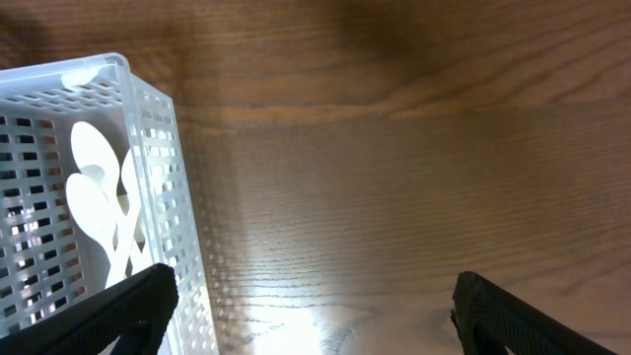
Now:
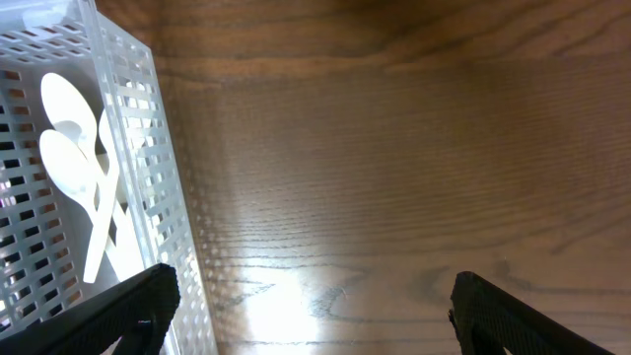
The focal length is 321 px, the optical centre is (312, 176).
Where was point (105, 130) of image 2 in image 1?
[128, 174]
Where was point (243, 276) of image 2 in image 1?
[253, 315]
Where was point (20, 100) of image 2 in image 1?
[51, 146]
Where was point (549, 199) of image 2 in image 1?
[555, 239]
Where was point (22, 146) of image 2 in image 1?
[50, 189]
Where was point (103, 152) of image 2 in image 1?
[123, 193]
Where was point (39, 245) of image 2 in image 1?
[59, 283]
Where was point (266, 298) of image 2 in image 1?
[276, 337]
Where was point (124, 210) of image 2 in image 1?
[141, 249]
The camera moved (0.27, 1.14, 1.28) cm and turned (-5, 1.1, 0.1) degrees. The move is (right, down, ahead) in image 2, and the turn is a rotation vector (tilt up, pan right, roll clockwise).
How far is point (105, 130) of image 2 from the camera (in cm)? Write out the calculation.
In image 1: (128, 174)
Lens distortion: small
Corrected for the turn = (128, 174) rotated by (5, -1.1, -0.1) degrees = (119, 146)
Parallax in y = 146 - 130 = 16 px
Pixels from centre = 146 - 176 = -30 px
Depth = (focal length × move down - pixels from centre × move ahead) / parallax = (321 × 1.14 - (-30) × 1.28) / 16 = (365.94 - (-38.4)) / 16 = 404.34 / 16 = 25.3 cm
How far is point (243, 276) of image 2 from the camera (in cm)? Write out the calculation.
In image 1: (253, 315)
Lens distortion: small
Corrected for the turn = (253, 315) rotated by (5, -1.1, -0.1) degrees = (249, 283)
Parallax in y = 283 - 276 = 7 px, too small to triangulate
Depth by eye ≈ 29.5 cm
